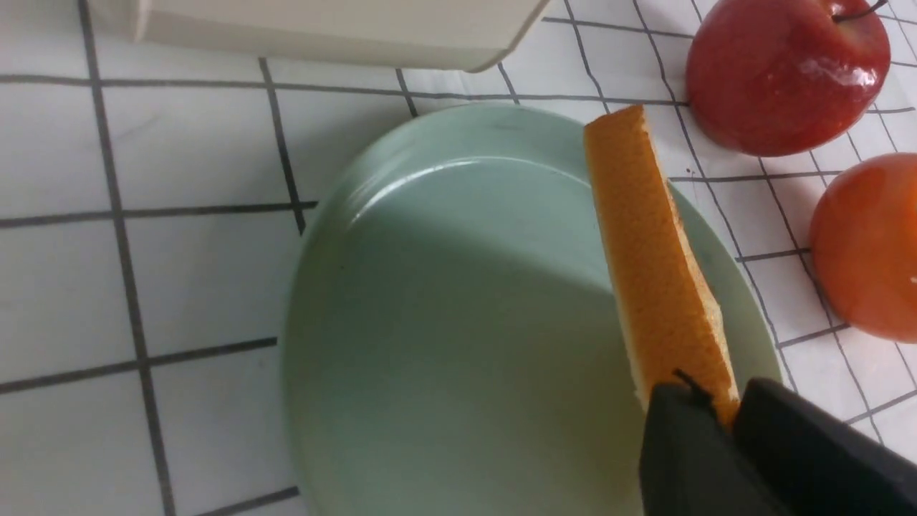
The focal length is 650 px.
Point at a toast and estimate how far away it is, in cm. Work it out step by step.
Pixel: (670, 314)
Edge pixels: (611, 282), (696, 262)
Size in the image = √((696 - 611)² + (282 - 262)²) = 87 px
Real size ≈ 1.7 cm
Depth = focal length × real size / size in the image = 650 × 1.7 / 87 = 12.7 cm
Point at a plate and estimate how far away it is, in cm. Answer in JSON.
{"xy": [463, 409], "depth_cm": 20.3}
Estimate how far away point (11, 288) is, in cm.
16.2
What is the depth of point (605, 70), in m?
0.305
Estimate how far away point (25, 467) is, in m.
0.151
